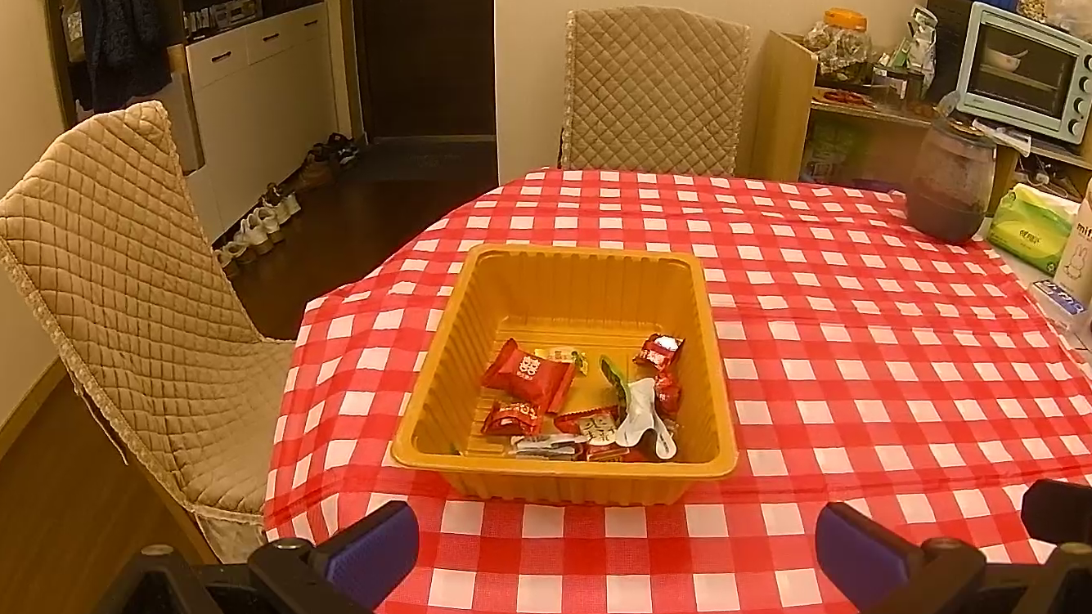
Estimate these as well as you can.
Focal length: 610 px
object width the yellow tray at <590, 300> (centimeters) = 21.4
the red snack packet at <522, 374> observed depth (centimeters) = 48.0
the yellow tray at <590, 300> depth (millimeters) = 575
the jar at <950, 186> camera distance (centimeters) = 74.3
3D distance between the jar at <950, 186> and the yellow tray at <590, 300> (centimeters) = 55.3
